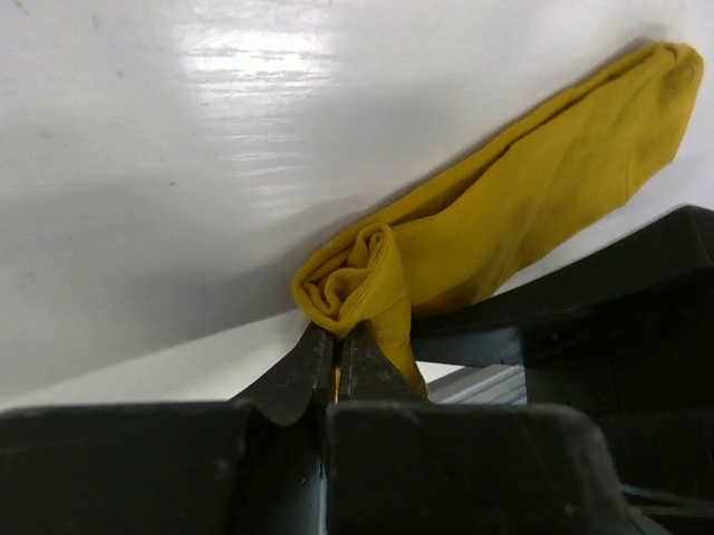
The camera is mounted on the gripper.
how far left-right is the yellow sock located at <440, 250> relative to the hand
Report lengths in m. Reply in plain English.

Best guess: 0.034 m right.

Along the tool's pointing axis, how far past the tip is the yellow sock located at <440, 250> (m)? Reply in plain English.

Close to 0.023 m.

